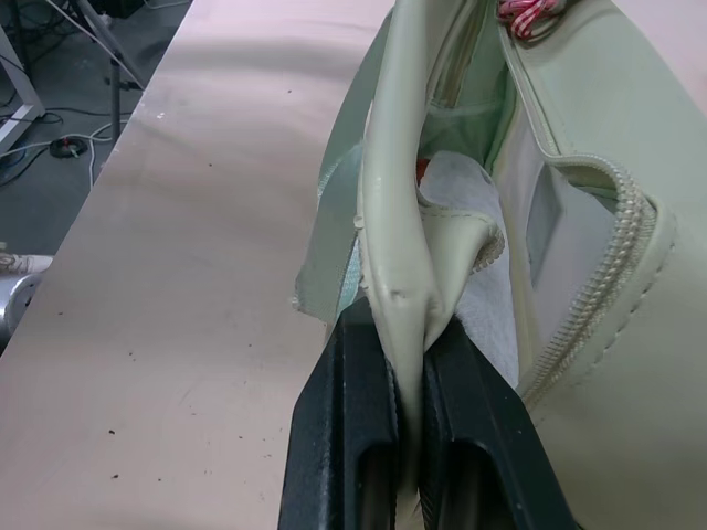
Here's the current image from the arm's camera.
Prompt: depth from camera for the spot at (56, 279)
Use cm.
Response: Relative to the camera, the spot at (56, 279) sits at a depth of 24.4 centimetres.

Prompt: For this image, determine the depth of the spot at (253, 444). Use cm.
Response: Relative to the camera, the spot at (253, 444) sits at a depth of 19.6 centimetres.

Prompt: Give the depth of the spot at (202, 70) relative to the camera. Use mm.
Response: The spot at (202, 70) lies at roughly 407 millimetres from the camera.

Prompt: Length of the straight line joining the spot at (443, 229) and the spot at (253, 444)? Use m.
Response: From the spot at (443, 229) to the spot at (253, 444) it is 0.156 metres.

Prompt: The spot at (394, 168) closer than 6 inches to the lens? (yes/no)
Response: Yes.

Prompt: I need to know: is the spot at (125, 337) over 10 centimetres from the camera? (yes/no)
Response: Yes.

